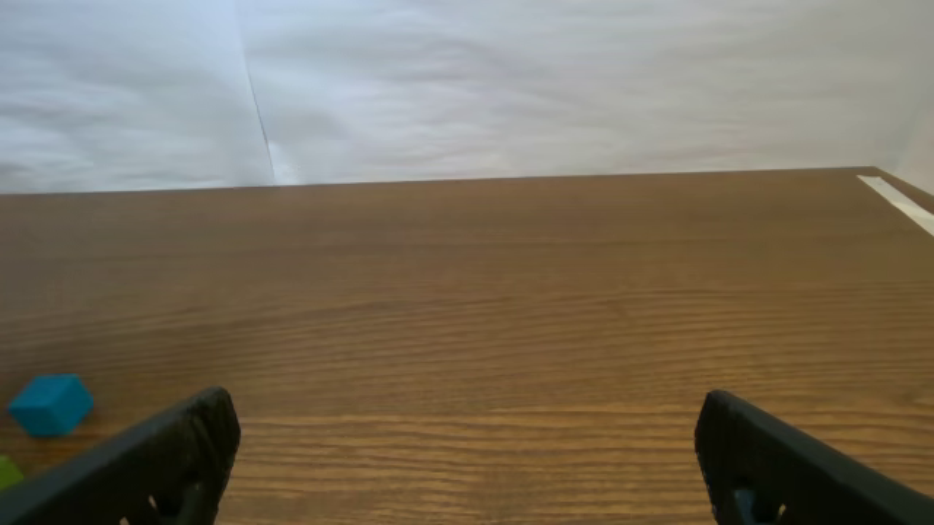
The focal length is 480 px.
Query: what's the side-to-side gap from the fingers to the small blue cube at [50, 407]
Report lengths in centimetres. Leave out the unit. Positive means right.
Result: -26.3
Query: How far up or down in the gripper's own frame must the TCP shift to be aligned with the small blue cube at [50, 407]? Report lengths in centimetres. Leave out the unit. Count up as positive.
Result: -14.5
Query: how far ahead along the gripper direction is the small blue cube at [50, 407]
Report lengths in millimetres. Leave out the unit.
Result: 142
